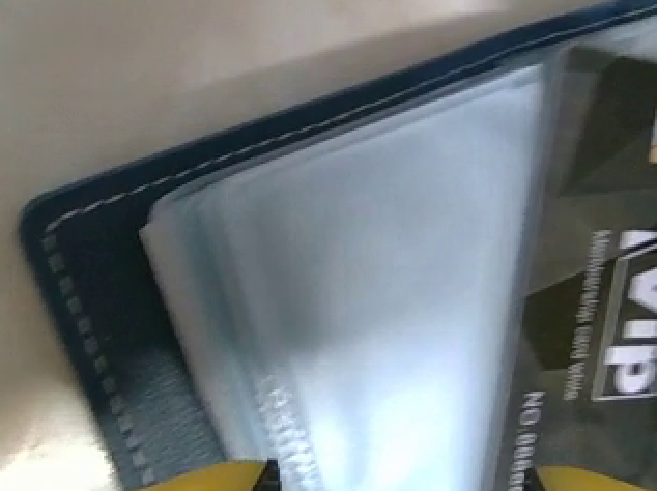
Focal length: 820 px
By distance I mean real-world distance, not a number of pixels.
Query: Compute the norm of the vector from the spot at (208, 303) to the spot at (548, 154).
Result: around 0.056 m
Query: What distance is the spot at (548, 154) from the camera at?
Result: around 0.125 m
Query: For this image, determine the depth of the spot at (334, 92).
Result: around 0.122 m
Query: Tell me how far into the scene the spot at (498, 264) sits, measured from the camera.
Result: around 0.127 m
